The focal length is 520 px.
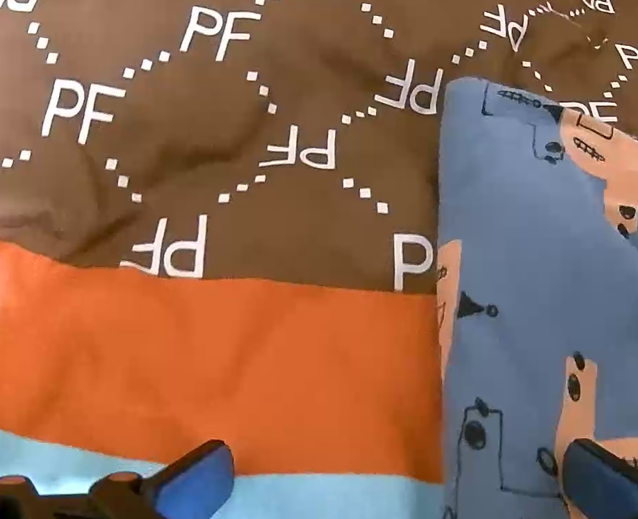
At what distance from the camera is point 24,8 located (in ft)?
0.597

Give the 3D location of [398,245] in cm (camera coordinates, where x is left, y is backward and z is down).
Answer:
(-3.0, -19.5, -0.5)

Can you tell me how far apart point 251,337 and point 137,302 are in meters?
0.044

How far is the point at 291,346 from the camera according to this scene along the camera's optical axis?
175mm

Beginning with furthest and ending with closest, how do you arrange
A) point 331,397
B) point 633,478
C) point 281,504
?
1. point 331,397
2. point 281,504
3. point 633,478

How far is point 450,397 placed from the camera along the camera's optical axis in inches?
5.82

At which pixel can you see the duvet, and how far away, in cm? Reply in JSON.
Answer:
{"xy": [184, 131], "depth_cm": 20.9}

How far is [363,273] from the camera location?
19.1cm

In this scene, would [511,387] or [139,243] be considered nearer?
[511,387]

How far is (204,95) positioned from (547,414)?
0.182m

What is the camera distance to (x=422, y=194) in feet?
0.680

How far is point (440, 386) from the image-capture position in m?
0.154

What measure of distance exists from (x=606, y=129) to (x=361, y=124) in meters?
0.110

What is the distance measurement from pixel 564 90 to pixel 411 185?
11.9 cm

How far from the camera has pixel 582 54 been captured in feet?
0.866

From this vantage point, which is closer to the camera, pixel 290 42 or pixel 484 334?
pixel 484 334

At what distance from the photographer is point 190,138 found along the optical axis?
210 millimetres

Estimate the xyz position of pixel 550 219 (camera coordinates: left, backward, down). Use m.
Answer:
(-0.081, -0.168, -0.015)
